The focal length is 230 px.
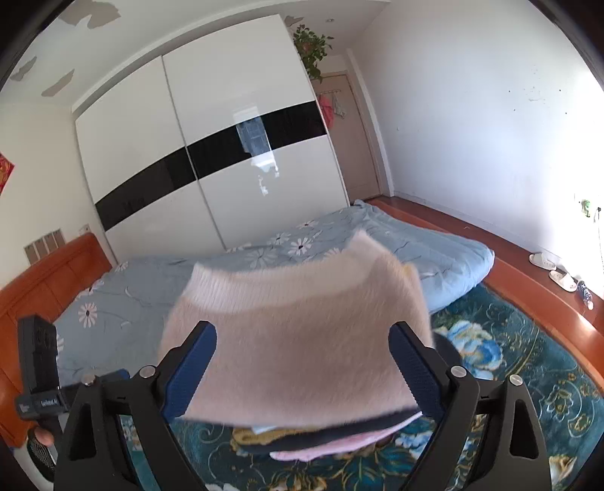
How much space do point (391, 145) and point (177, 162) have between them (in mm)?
2358

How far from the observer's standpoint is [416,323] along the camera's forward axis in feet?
0.60

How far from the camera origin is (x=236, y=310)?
0.928 feet

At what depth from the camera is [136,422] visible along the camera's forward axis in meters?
0.04

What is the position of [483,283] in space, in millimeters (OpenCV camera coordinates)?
(500, 68, 494)

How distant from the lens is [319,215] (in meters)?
1.72

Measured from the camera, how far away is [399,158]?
2.41m

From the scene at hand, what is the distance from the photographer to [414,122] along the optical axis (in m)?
1.85

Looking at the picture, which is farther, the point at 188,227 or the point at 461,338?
the point at 188,227

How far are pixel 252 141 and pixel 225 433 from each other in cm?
162.0

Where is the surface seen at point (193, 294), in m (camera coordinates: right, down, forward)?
(-0.152, 0.050, 0.297)

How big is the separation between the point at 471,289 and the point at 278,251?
33.16 inches

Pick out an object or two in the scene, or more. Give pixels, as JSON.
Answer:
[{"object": "orange headboard", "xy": [45, 287]}]

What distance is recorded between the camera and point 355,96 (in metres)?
2.53

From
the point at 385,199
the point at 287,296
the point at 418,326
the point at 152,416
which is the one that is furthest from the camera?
the point at 385,199

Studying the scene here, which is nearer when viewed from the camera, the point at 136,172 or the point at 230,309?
the point at 230,309

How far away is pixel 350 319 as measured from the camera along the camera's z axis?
0.734 ft

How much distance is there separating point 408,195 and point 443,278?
8.127ft
